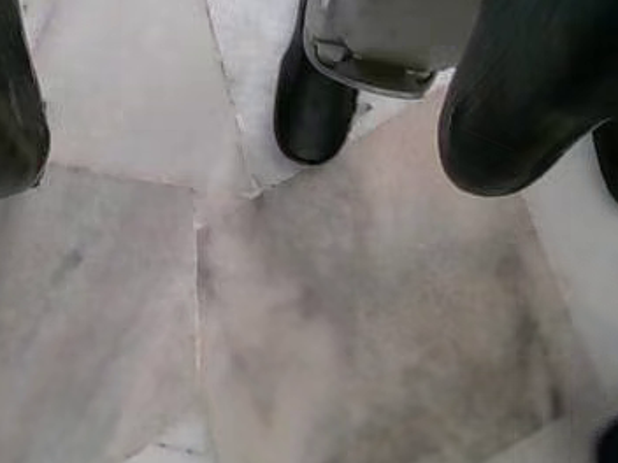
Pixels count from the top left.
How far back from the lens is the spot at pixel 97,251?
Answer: 61.5 cm.
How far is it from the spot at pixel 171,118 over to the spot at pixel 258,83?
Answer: 8.4 cm.
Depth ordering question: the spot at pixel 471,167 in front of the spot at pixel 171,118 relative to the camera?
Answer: Yes.
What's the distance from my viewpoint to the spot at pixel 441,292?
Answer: 64.3 cm.
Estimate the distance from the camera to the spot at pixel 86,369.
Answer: 61.2 cm.
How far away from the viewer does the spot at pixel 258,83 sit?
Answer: 63.1 cm.
